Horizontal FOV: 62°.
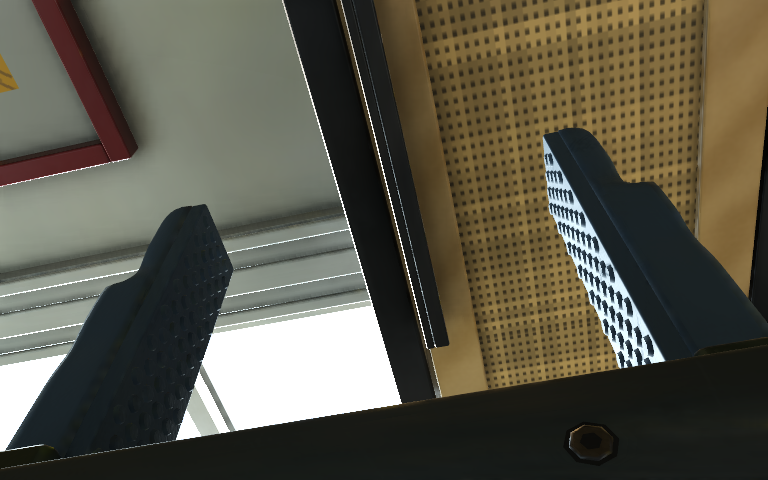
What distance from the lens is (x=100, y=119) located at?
0.697 m

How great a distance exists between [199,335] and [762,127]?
0.246 metres

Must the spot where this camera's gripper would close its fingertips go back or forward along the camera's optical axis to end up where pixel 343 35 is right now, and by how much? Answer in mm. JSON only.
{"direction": "forward", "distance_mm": 95}

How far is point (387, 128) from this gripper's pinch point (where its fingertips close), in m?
0.097

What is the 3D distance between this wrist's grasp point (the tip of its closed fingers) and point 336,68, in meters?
0.118

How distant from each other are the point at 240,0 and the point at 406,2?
476 mm

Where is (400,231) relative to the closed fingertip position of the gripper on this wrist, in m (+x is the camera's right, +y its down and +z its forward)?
(0.008, 0.005, 0.115)

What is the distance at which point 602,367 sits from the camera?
342 mm

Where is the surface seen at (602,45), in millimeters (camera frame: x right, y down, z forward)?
(86, -76, 251)

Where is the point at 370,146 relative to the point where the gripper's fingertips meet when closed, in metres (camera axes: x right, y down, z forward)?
(-0.004, -0.031, 0.119)

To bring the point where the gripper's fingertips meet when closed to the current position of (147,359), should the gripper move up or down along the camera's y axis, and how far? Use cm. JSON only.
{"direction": "down", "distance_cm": 2.9}

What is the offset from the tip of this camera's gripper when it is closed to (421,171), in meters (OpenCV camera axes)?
(0.017, -0.021, 0.124)

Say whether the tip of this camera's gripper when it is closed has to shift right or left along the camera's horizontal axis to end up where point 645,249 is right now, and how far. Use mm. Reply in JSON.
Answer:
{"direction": "right", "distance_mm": 42}

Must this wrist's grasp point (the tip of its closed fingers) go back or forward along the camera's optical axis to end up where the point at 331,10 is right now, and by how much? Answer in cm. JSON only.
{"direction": "forward", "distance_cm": 8.9}

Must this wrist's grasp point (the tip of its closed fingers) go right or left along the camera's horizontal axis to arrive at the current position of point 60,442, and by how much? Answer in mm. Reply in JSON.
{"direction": "left", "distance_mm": 45}

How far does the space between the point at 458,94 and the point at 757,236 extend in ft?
0.524

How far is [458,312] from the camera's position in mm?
317

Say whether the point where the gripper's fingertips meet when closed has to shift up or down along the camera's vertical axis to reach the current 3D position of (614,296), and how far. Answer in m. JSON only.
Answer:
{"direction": "down", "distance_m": 0.017}

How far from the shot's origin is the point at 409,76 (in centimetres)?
25.4

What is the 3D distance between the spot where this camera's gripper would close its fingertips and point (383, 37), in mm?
116
